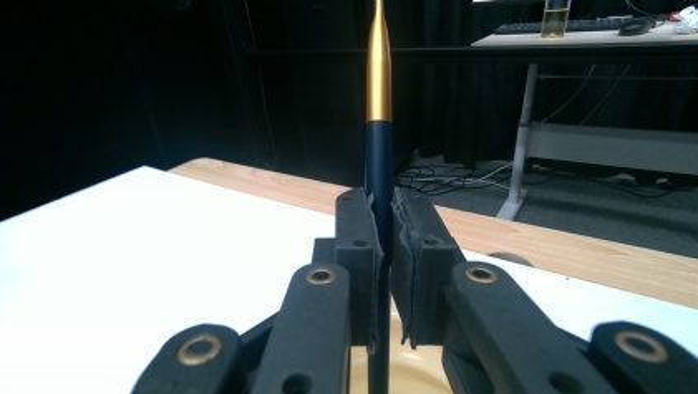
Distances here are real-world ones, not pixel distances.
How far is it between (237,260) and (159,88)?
118.2 cm

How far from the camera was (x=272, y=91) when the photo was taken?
145.8 centimetres

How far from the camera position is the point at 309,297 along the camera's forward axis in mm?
64

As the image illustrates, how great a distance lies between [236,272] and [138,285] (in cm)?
8.7

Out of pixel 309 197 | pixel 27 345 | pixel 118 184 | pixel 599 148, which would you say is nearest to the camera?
pixel 27 345

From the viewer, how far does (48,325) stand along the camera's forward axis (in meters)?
0.282

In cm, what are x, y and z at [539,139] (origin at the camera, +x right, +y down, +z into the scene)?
(79.8, -23.9, 150.2)

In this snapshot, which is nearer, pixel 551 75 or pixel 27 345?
pixel 27 345

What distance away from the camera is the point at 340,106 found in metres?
1.495

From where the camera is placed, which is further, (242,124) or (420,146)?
(420,146)

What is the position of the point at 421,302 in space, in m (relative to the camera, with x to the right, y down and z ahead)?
(0.016, 0.023, 0.079)

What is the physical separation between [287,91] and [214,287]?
1.283m

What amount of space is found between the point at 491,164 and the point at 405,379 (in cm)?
197.9

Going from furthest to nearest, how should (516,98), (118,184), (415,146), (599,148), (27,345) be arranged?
(415,146), (516,98), (599,148), (118,184), (27,345)

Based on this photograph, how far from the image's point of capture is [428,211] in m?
0.092

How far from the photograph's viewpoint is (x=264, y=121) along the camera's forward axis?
1494 millimetres

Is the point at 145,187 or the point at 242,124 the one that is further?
the point at 242,124

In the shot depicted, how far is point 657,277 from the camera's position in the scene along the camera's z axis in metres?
0.299

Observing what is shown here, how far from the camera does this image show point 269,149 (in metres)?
1.555

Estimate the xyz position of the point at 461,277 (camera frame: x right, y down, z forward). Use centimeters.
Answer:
(2.2, 1.6, 7.1)

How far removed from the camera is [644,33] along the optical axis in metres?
0.967

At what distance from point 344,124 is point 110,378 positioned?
137.1cm

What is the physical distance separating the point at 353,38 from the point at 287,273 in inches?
52.32
